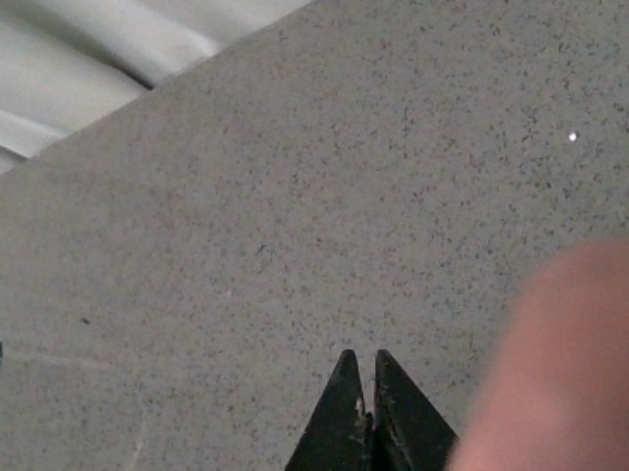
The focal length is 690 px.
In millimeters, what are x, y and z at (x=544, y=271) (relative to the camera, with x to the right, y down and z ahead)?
(92, 14, 279)

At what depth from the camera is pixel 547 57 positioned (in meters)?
0.302

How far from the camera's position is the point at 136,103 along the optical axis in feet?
1.739

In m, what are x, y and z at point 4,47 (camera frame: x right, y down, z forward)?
(-0.224, -0.136, 0.479)

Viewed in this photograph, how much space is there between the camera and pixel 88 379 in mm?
478

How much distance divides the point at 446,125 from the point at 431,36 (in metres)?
0.053

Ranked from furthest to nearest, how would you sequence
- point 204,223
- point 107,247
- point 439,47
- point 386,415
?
1. point 107,247
2. point 204,223
3. point 439,47
4. point 386,415

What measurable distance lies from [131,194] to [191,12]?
0.471 ft

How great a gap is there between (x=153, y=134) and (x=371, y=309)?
0.819 feet

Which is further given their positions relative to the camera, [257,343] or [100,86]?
[100,86]

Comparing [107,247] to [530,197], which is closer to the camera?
[530,197]

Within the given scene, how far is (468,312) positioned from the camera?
0.974 feet

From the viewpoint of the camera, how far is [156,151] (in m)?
0.492

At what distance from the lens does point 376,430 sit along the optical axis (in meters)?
0.083

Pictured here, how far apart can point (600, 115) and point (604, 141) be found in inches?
0.46

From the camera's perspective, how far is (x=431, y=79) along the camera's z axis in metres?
0.342

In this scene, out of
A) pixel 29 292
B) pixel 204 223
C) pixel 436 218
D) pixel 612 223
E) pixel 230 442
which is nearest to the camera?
pixel 612 223

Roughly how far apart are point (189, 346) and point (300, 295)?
0.302 ft

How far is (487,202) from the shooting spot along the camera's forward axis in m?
0.304

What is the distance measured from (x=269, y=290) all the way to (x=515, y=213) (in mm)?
146

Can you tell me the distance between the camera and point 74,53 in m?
0.507

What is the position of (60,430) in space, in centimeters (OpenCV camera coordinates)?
(-18.2, 14.0, 48.5)

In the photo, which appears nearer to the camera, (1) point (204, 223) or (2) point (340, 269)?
(2) point (340, 269)
